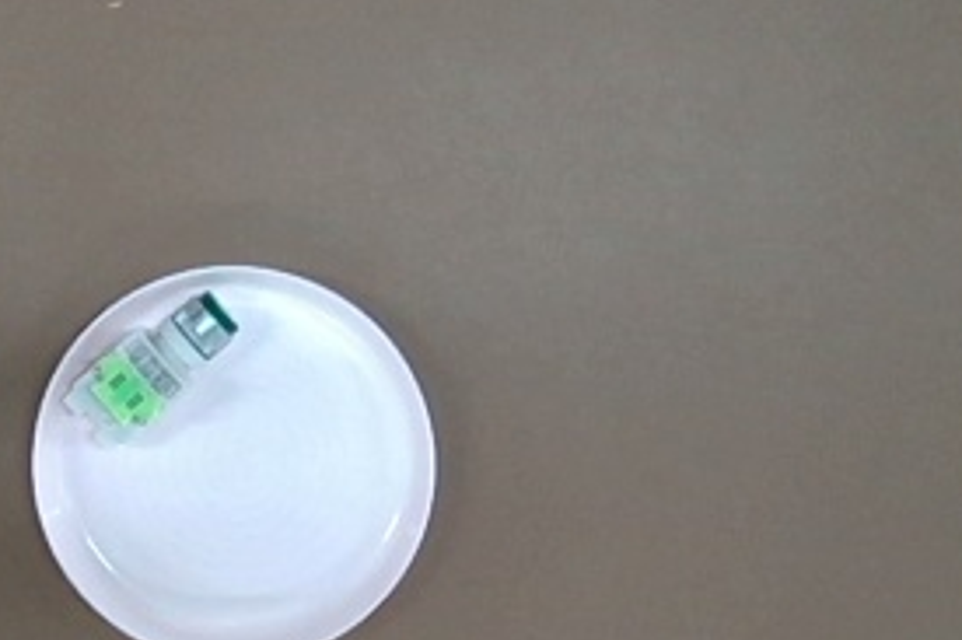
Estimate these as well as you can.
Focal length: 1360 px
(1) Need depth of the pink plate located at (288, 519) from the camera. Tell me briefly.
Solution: The pink plate located at (288, 519) lies at roughly 63.6 centimetres from the camera.
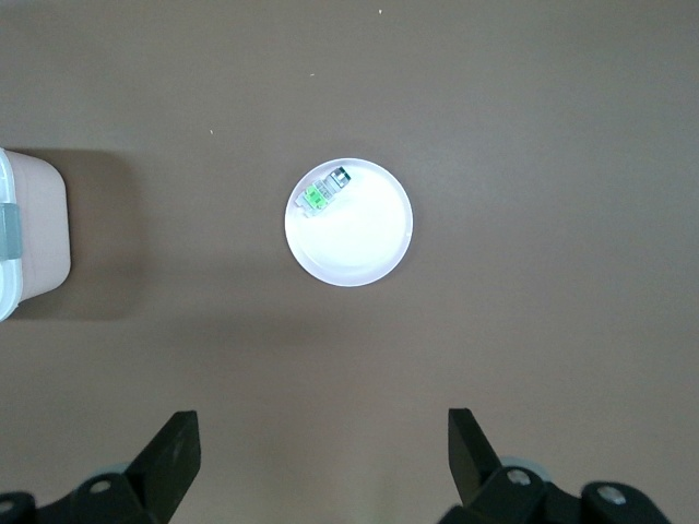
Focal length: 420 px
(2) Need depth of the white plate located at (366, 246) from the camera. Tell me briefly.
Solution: The white plate located at (366, 246) lies at roughly 62.6 centimetres from the camera.
